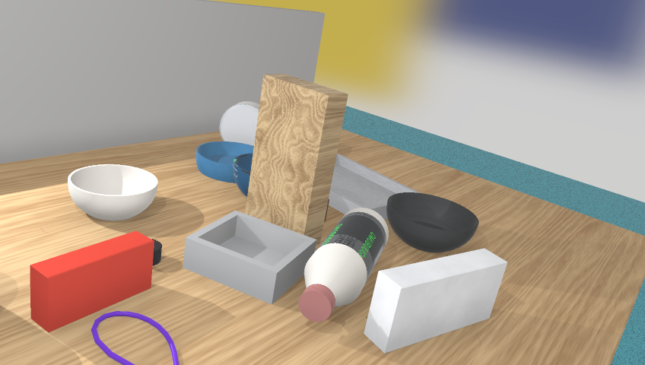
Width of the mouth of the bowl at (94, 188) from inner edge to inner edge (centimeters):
9.1
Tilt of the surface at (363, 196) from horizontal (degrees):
0
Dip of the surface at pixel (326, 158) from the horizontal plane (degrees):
90
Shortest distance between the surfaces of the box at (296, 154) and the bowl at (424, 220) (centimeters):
9.0
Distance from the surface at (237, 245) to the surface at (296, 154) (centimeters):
11.8
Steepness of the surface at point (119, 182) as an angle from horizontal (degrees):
64
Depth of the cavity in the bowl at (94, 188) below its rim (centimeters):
3.5
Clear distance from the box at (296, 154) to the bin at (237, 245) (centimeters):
2.5
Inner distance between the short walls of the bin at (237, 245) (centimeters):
8.6
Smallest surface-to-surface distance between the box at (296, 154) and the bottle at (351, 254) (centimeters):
1.8
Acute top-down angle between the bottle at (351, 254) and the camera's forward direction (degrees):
15
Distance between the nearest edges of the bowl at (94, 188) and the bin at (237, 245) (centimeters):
9.1
